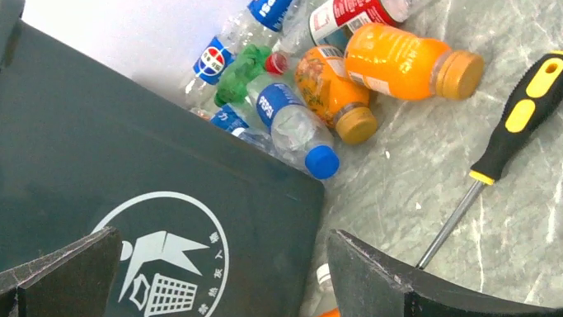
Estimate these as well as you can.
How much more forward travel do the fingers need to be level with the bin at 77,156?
9.0 centimetres
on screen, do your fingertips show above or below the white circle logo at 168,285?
above
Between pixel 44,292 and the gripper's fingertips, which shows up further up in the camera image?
the gripper's fingertips
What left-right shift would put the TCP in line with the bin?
left: 10.2 centimetres
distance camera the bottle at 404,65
31.7 centimetres
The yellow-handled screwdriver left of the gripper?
nope
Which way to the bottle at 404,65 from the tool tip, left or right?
right
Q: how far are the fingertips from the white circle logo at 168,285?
15.6 centimetres
